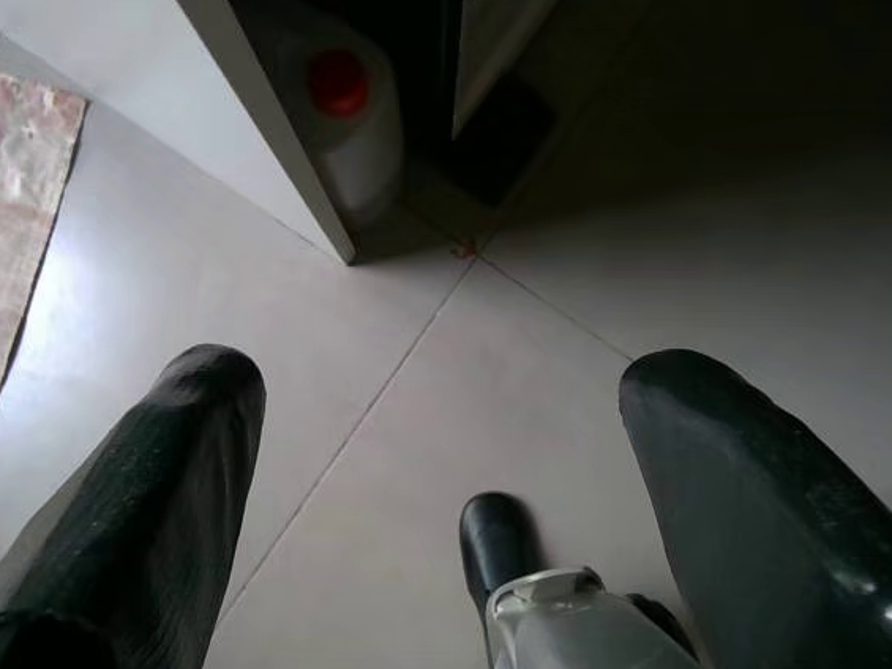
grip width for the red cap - 4.3 centimetres
